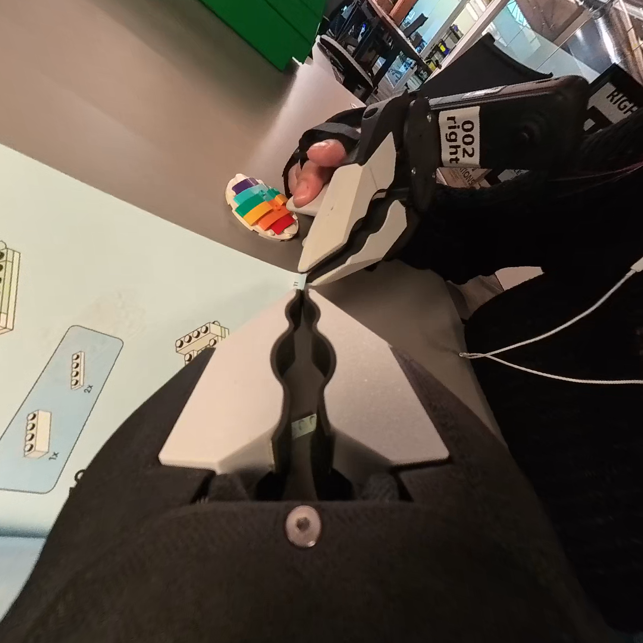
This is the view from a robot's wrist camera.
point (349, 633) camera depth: 0.04 metres
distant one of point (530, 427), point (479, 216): point (479, 216)
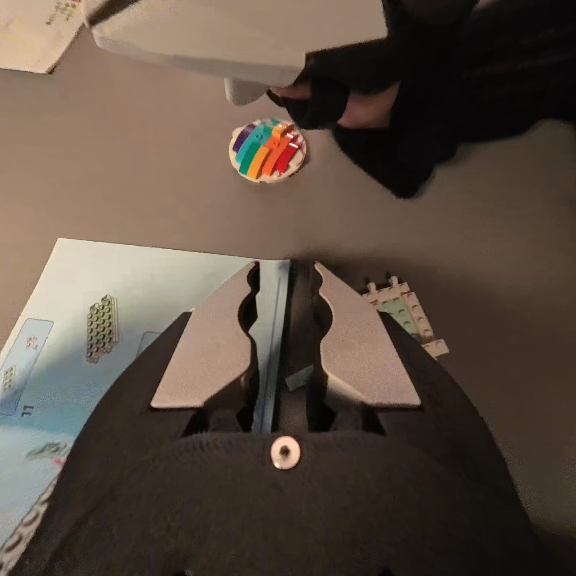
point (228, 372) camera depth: 0.07 metres
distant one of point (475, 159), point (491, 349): point (475, 159)
